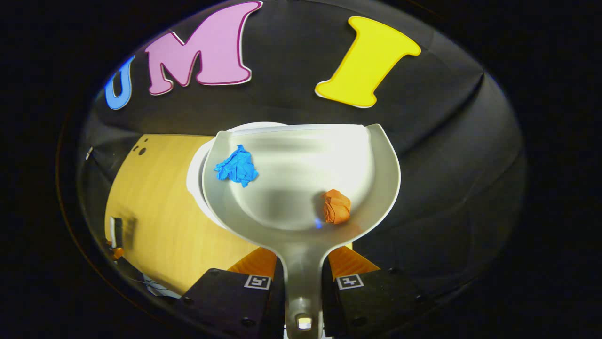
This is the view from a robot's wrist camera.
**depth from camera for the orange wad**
Around 14.4 cm.

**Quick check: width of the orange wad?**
I'd put it at 2.9 cm.

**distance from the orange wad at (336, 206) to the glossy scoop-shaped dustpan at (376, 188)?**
~5.0 cm

